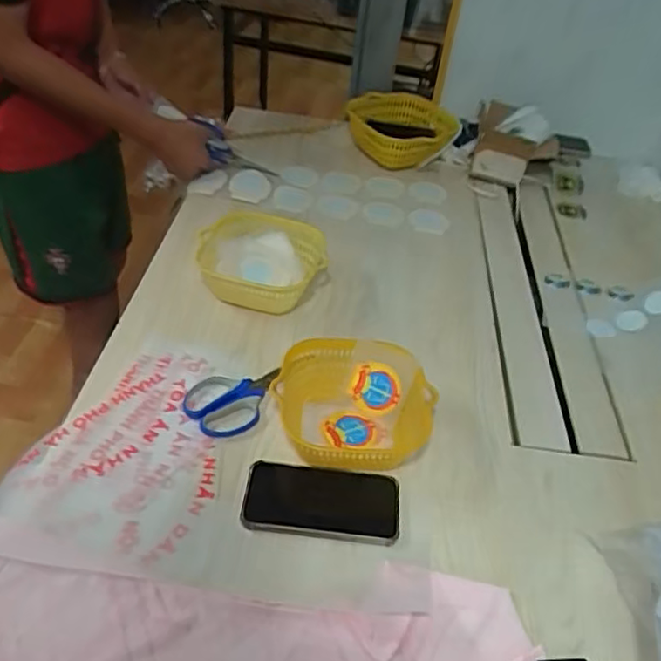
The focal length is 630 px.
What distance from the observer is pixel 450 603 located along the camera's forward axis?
600 millimetres

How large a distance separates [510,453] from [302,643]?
333 millimetres

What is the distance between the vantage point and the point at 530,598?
2.023 feet

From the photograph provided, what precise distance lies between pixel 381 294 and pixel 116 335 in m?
0.602

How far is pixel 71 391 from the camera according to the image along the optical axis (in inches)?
64.70

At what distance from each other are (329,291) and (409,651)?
20.80 inches

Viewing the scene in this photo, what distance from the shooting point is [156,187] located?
2537mm

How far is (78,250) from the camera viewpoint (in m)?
1.221

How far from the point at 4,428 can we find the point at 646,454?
1449 millimetres

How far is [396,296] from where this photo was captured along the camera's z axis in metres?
0.942

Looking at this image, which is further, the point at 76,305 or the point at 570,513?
the point at 76,305

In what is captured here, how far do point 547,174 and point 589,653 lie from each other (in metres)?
0.910

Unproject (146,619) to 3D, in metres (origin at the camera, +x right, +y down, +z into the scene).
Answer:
(-0.165, 0.259, 0.564)

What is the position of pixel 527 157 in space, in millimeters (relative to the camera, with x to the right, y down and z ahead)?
(378, -332, 1210)

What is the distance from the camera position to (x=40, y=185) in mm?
1141

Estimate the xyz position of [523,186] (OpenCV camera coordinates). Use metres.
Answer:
(0.382, -0.286, 1.248)

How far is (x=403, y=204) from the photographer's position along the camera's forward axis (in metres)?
1.173

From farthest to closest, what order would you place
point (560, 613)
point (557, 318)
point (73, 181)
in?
point (73, 181)
point (557, 318)
point (560, 613)

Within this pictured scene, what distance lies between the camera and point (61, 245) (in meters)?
1.199

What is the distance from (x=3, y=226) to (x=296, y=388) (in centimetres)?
74.0

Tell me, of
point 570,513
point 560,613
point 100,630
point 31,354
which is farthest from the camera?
point 31,354

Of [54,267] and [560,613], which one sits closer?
[560,613]
